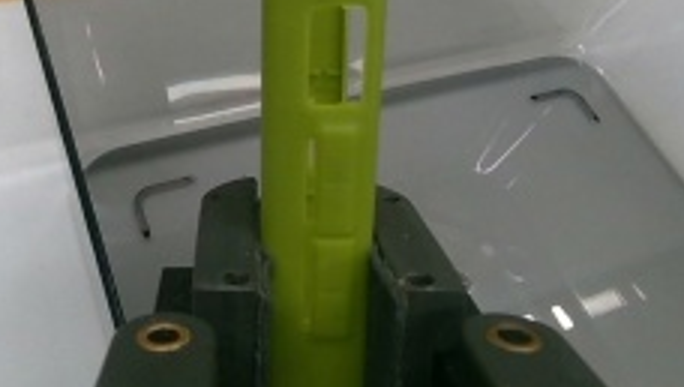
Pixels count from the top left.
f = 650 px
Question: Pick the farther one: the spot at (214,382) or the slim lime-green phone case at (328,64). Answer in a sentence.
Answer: Of the spot at (214,382) and the slim lime-green phone case at (328,64), the one farther from the camera is the slim lime-green phone case at (328,64).

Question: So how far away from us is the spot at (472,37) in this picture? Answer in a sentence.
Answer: In camera coordinates, the spot at (472,37) has a depth of 11.4 inches.

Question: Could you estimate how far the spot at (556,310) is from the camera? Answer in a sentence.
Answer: The z-distance from the camera to the spot at (556,310) is 9.0 inches.

